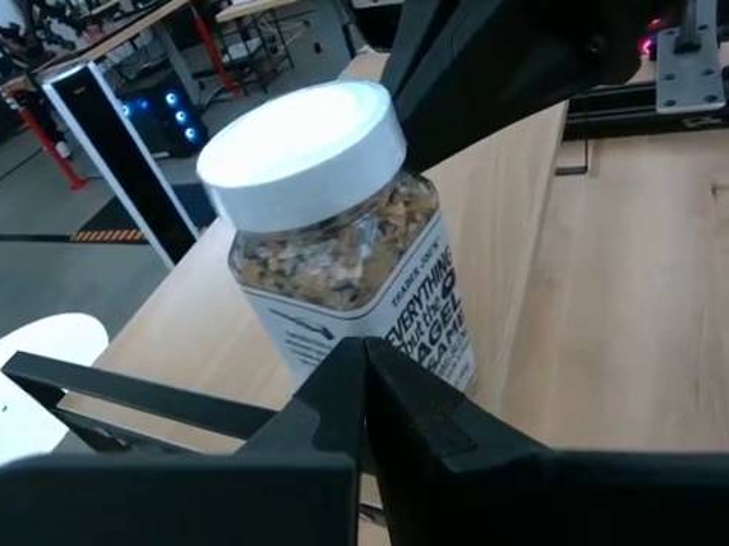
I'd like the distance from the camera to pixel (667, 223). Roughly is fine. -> Pixel (667, 223) sits about 405 mm away.
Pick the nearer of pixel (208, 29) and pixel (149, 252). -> Pixel (149, 252) sits closer.
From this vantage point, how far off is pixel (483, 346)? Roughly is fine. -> Somewhere near 182 mm.
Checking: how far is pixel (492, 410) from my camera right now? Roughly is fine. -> It's about 163 mm away.
